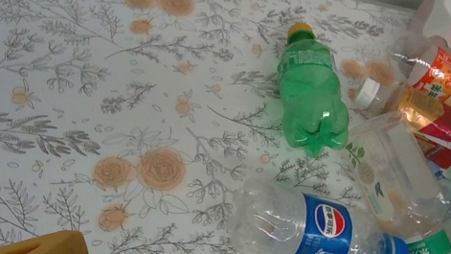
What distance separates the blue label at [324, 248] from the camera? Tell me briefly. It's 11.2 inches away.
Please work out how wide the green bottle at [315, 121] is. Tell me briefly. About 2.3 inches, judging by the image.
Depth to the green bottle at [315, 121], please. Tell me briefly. It's 13.1 inches away.
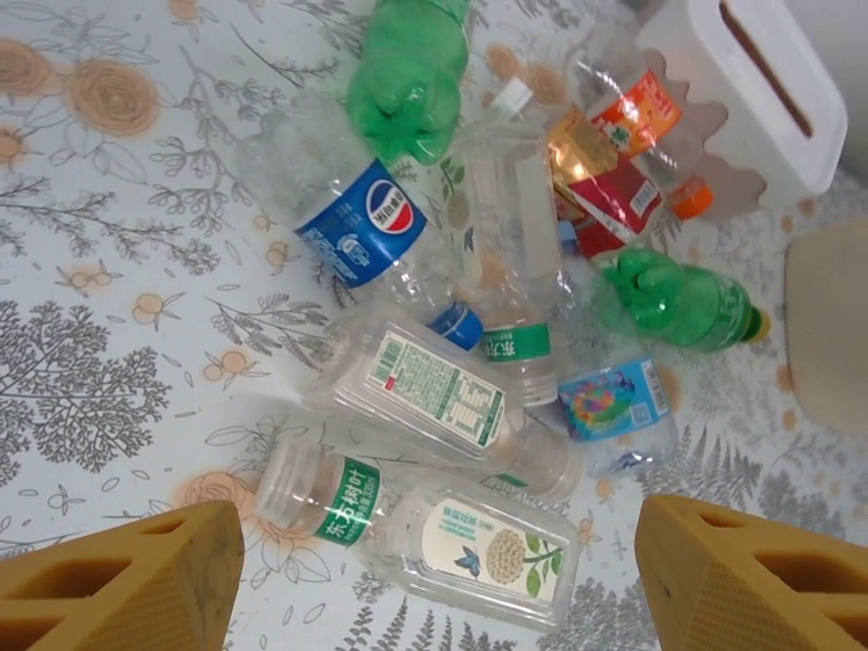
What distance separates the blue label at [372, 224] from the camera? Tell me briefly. It's 10.0 inches away.
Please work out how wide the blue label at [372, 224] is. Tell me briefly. About 2.0 inches, judging by the image.
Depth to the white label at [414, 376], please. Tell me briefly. It's 9.9 inches away.
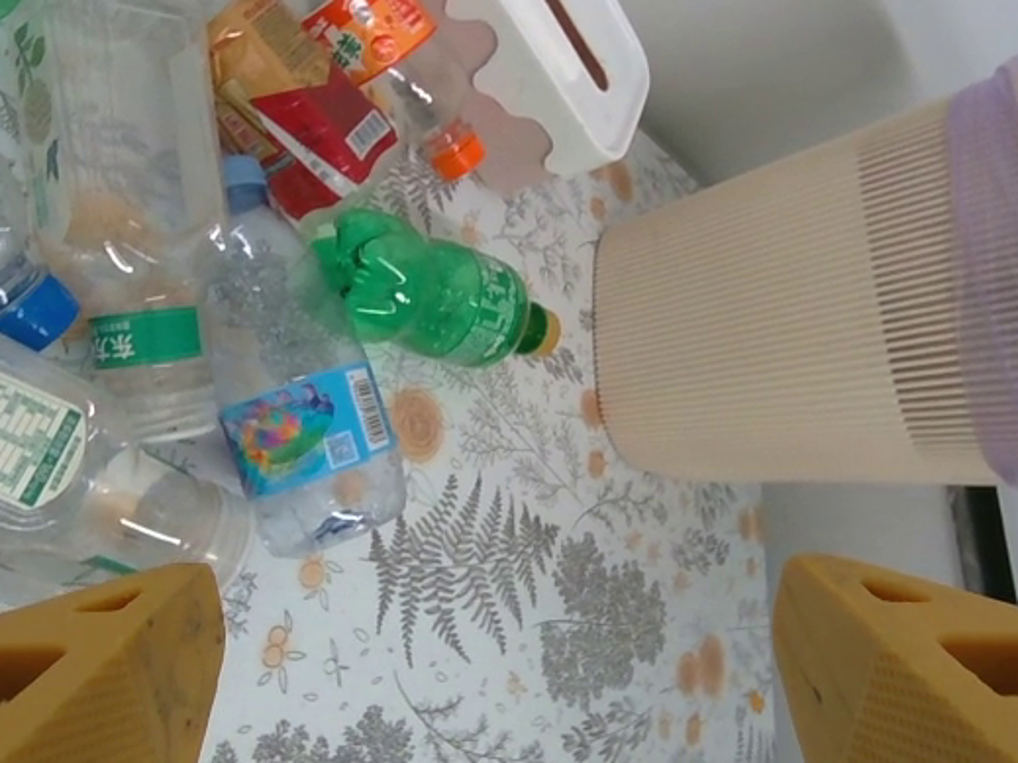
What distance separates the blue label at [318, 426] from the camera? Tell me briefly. It's 11.4 inches away.
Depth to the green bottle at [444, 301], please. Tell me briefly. It's 14.5 inches away.
